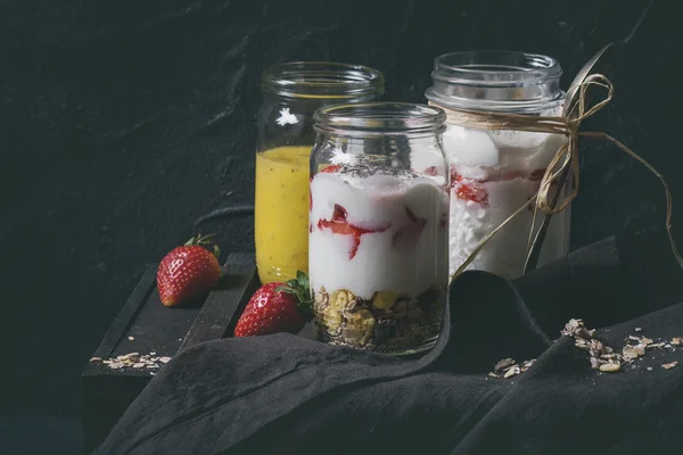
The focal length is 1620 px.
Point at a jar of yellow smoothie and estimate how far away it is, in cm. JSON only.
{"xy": [295, 155], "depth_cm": 94.1}
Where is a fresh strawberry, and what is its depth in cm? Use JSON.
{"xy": [277, 308], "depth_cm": 88.6}
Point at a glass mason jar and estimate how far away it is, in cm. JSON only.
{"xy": [379, 225], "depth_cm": 84.4}
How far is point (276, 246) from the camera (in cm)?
95.3
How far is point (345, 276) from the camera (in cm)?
85.6
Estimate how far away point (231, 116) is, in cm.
104.1
